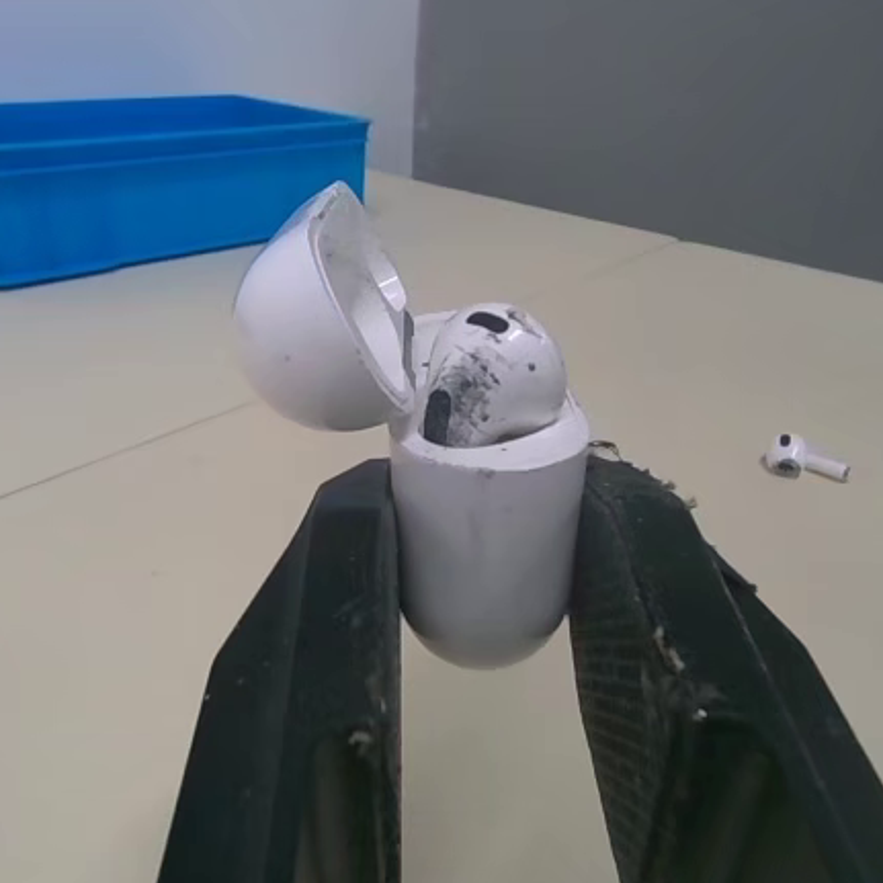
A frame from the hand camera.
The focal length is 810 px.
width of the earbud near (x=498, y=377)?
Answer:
It measures about 1.3 centimeters.
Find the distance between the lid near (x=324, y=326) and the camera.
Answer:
It's about 7.1 centimeters away.
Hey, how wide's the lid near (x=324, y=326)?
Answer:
About 1.8 centimeters across.
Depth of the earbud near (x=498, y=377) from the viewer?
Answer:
The depth is 7.5 centimeters.
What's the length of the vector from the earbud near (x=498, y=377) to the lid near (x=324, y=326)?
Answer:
Straight line: 1.7 centimeters.
